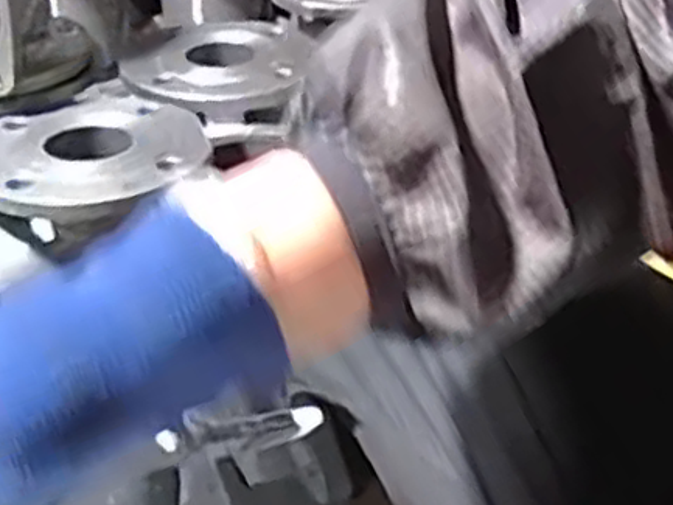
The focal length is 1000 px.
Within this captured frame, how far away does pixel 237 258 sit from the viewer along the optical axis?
0.810 ft

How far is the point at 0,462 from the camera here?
0.22 m

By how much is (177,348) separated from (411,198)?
0.07 meters

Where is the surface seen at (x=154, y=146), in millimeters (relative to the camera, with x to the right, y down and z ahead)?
(-135, -79, 738)

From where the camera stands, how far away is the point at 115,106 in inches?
31.50

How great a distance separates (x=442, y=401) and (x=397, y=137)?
152 mm

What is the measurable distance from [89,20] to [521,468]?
3.588 ft

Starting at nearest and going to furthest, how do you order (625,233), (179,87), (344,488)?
(625,233) < (344,488) < (179,87)

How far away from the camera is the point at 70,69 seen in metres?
0.84

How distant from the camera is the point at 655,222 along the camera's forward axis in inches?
11.70

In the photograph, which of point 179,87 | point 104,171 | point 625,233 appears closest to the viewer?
point 625,233

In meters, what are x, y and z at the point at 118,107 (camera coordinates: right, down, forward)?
(-0.175, -0.116, 0.795)

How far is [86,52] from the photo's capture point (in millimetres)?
872

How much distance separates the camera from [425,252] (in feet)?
0.87

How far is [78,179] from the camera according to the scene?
0.69m

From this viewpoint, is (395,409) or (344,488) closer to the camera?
(395,409)

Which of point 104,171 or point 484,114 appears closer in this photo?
point 484,114

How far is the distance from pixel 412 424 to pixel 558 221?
0.16 metres

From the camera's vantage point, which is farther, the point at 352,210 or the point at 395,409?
the point at 395,409

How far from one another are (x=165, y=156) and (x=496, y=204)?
0.47 m

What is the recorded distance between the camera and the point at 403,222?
26.8 centimetres

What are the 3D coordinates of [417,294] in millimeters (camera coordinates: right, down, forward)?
(22, 11, 278)

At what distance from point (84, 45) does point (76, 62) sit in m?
0.04
